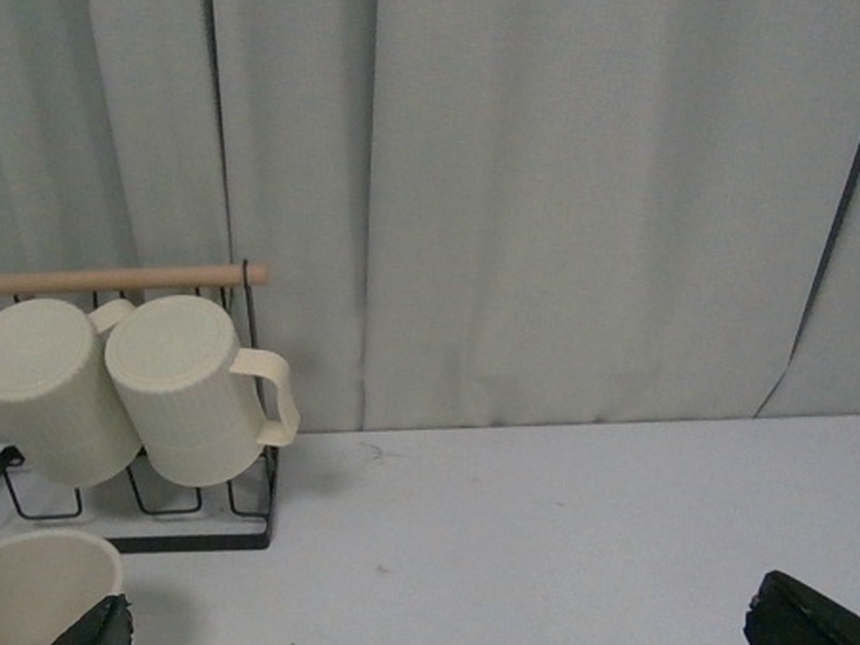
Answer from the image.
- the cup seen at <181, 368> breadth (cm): 9
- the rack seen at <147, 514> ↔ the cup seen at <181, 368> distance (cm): 16
